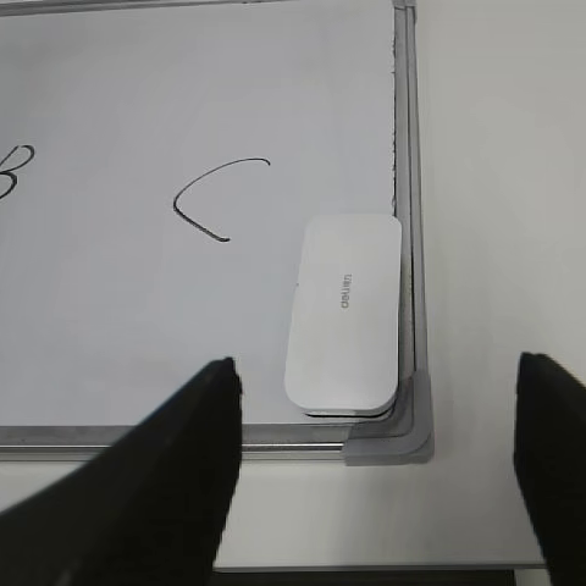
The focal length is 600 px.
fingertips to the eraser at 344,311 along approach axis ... 8 in
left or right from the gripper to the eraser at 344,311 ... Left
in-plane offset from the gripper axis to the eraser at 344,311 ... Left by 1 in, down by 4 in
